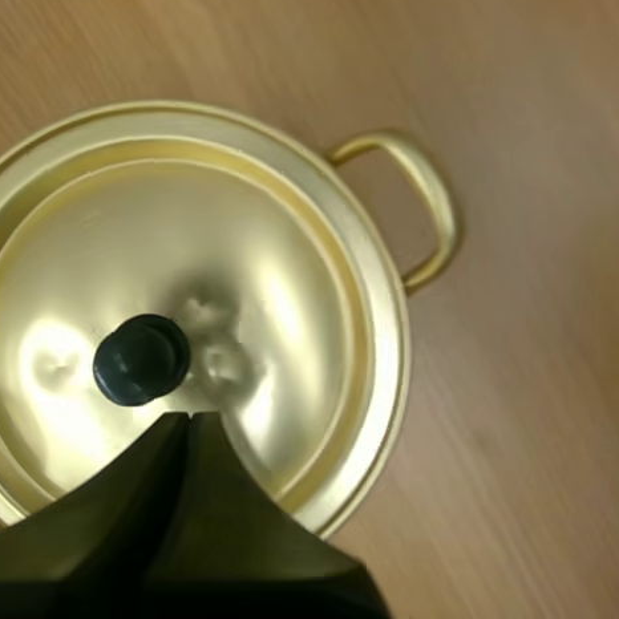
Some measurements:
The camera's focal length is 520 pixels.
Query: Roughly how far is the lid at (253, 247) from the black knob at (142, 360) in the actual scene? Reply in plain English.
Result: Looks like 55 mm.
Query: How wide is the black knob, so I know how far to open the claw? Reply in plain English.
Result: Best guess: 31 mm.
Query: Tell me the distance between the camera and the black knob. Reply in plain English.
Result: Looks like 146 mm.
